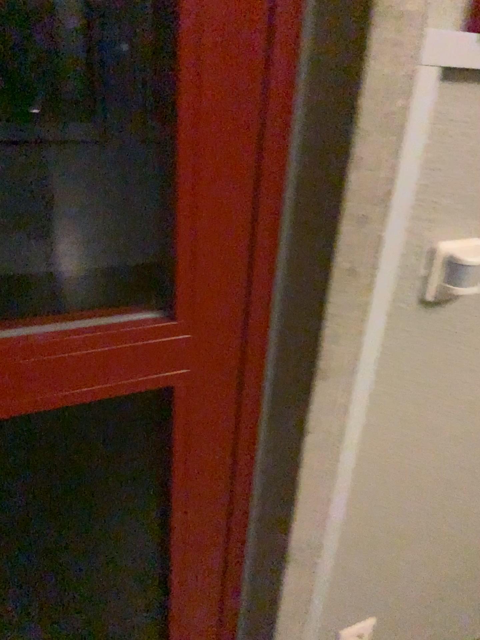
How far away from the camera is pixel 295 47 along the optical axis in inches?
21.6

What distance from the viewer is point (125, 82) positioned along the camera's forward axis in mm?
2986

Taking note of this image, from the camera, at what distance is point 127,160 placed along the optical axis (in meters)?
3.19

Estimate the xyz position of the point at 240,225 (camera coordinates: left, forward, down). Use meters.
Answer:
(0.00, 0.61, -0.10)

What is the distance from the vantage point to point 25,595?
1486 mm

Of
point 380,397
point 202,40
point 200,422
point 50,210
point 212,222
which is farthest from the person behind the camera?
point 50,210

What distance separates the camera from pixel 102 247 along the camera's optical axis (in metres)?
3.36

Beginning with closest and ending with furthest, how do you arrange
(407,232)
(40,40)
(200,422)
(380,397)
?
(407,232), (200,422), (380,397), (40,40)

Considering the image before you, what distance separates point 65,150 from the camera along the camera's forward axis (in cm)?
302

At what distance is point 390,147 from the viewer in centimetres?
56

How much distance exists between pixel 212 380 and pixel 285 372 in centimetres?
10

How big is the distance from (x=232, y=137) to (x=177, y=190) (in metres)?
0.08

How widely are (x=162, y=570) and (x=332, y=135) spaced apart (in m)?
1.43

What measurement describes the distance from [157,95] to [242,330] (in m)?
2.74

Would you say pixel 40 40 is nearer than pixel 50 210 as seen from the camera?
Yes

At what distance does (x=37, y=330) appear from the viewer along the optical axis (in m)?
0.60

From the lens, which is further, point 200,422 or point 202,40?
point 200,422

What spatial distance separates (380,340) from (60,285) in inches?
115

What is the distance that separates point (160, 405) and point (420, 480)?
4.56 feet

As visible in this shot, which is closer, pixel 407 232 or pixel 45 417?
pixel 407 232

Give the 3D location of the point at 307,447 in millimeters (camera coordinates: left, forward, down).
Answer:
(-93, 721, 182)

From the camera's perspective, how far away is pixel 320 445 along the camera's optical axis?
0.73m

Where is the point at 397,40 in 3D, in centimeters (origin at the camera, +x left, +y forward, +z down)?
(-15, 51, -26)
